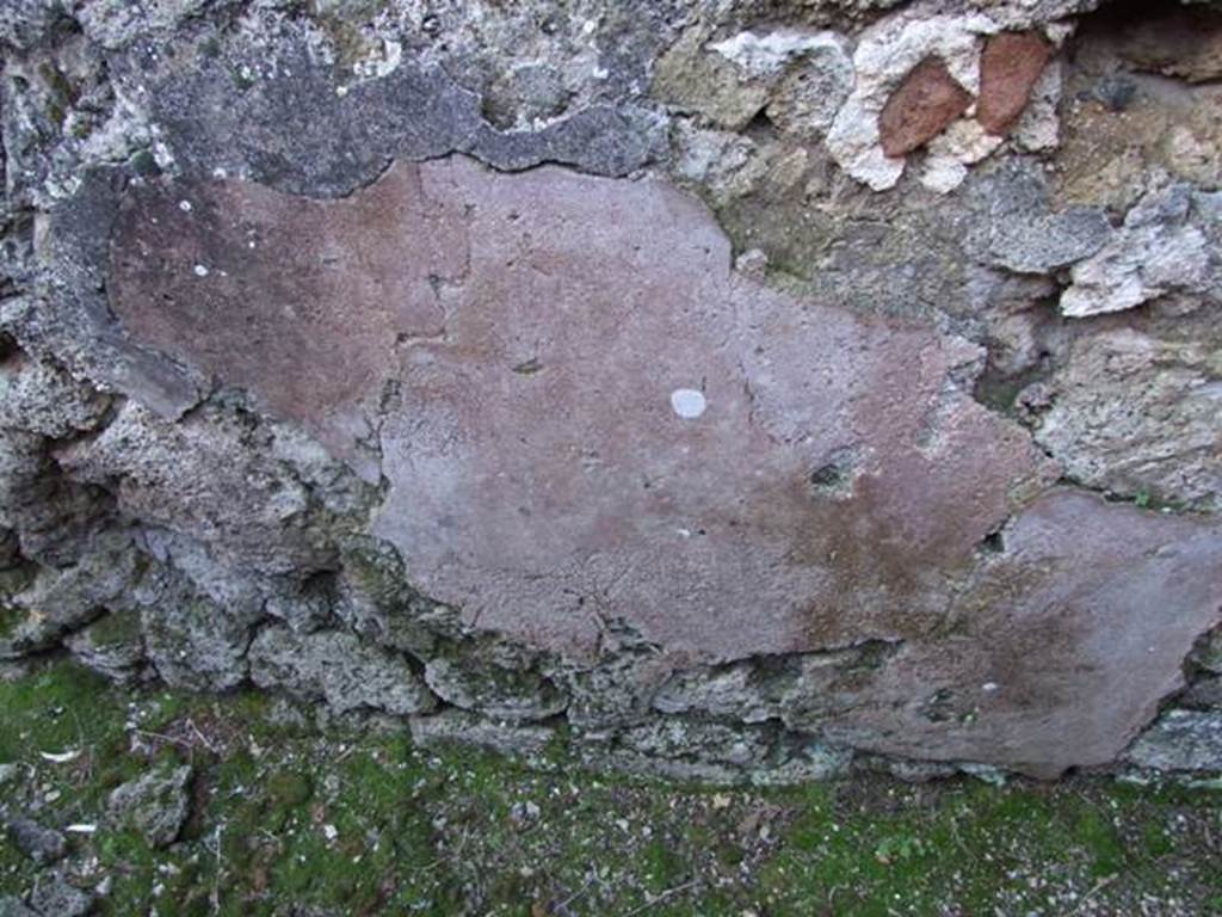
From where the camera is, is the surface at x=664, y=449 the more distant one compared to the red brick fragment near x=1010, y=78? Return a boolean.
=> True
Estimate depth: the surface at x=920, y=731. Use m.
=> 1.81 m
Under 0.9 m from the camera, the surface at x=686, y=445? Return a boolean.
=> False
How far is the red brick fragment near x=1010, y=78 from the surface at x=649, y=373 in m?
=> 0.46 m
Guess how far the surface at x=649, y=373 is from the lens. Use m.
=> 1.54 m
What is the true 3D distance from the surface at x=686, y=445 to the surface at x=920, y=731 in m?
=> 0.52 m
